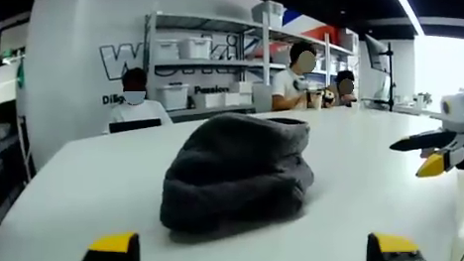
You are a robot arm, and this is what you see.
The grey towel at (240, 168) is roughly 15.0 centimetres across.
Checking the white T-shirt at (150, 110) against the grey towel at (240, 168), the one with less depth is the grey towel.
